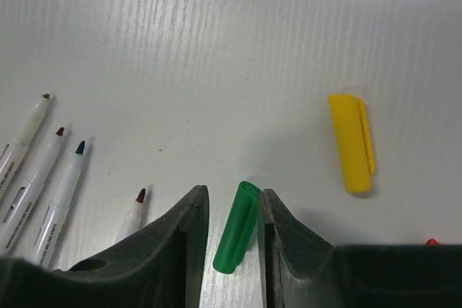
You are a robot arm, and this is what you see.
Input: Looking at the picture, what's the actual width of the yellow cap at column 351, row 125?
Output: 1.4 cm.
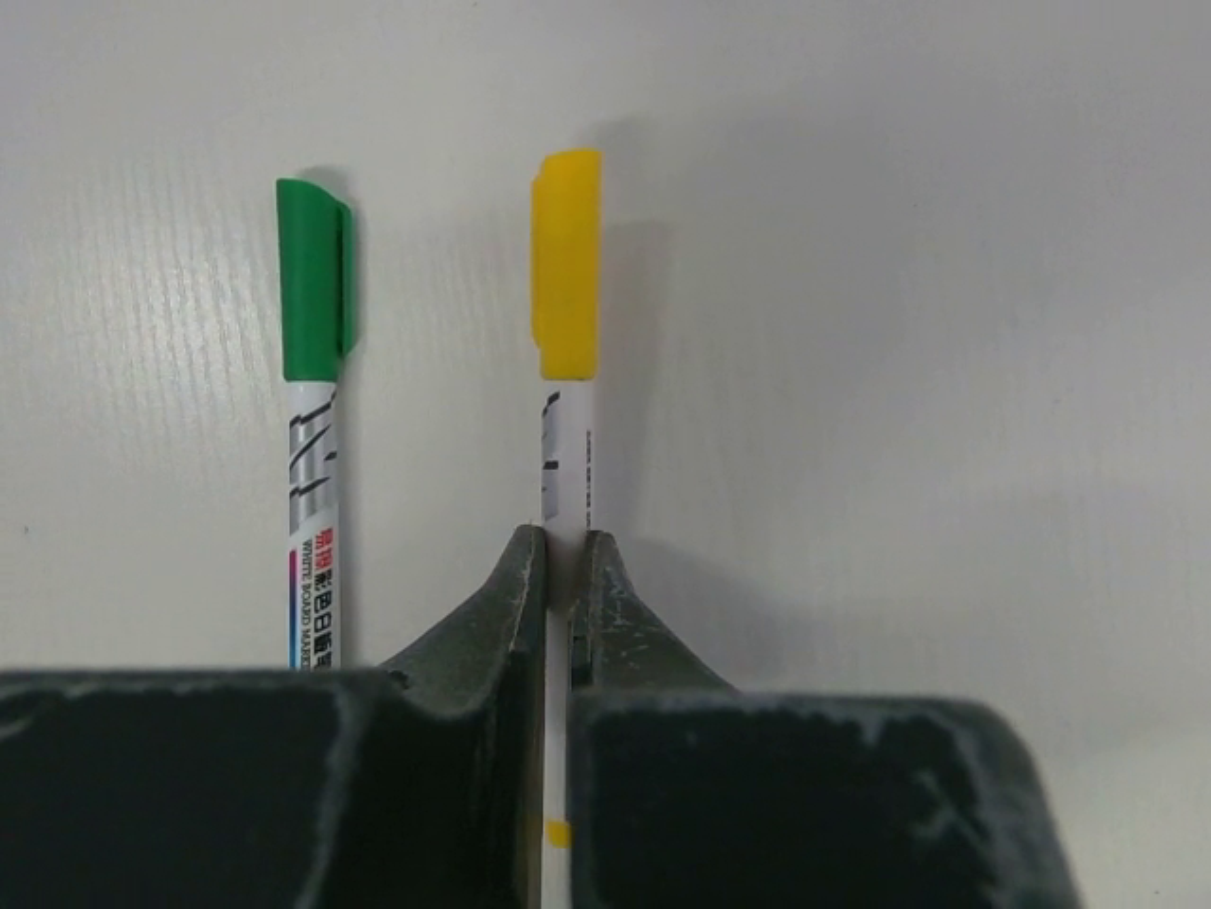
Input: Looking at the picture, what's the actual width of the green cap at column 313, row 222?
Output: 1.4 cm.
